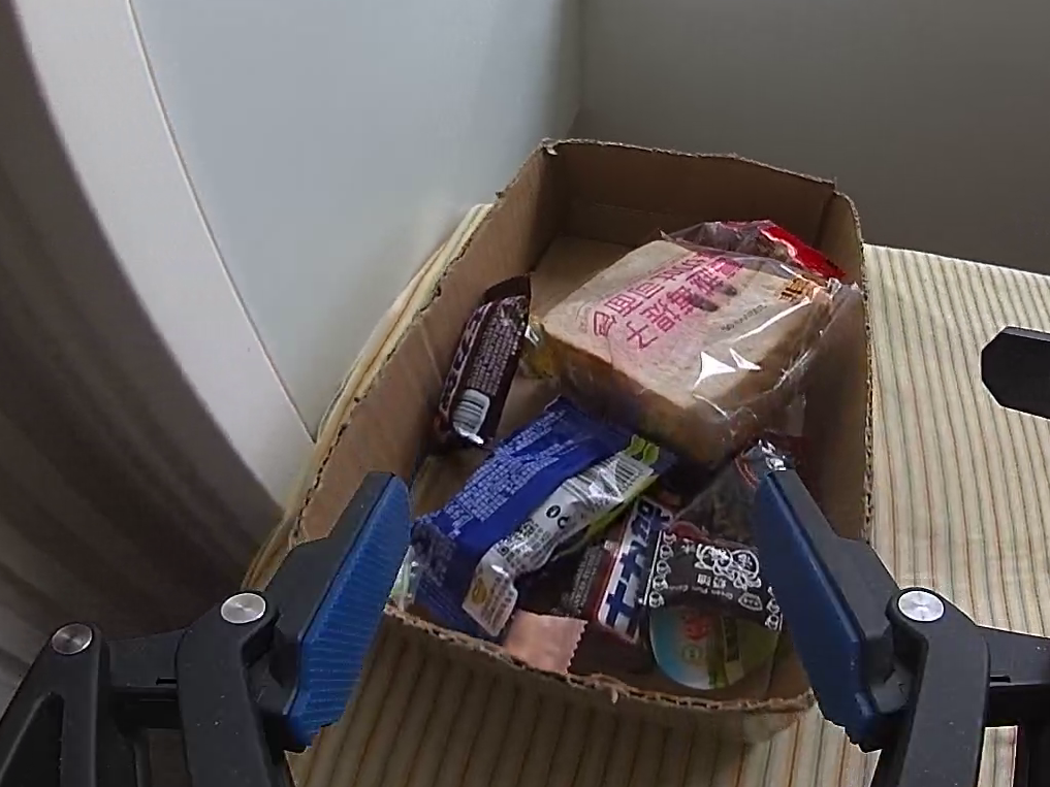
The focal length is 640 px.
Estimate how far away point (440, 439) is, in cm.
24.7
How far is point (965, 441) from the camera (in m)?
0.26
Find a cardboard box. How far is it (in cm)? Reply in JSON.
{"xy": [848, 342], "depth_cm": 24.3}
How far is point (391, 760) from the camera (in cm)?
16.9
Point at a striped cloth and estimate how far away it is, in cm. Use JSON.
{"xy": [1008, 507], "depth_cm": 23.4}
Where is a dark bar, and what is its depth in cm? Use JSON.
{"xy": [486, 373], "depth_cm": 24.3}
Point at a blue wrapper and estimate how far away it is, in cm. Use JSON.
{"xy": [522, 487], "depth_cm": 21.5}
